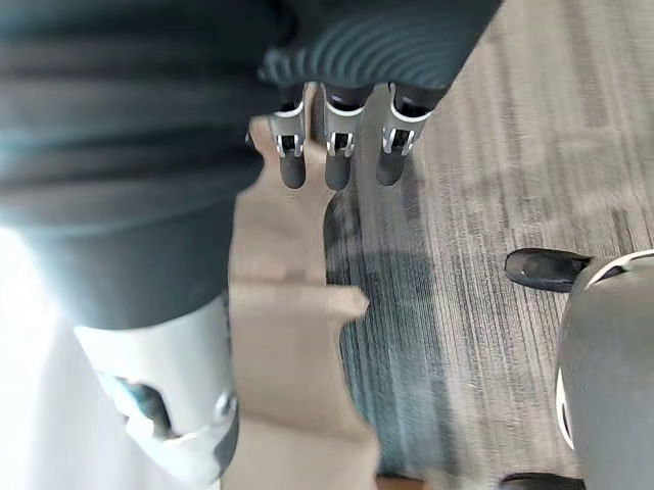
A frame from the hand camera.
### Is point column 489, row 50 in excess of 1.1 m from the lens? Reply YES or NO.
NO

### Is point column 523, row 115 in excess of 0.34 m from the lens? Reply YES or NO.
YES

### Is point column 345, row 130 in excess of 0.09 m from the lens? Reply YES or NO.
YES

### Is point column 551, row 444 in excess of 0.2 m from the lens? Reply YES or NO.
YES

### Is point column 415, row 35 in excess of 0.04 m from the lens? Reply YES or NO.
YES

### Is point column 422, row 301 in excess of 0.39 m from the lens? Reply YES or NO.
YES

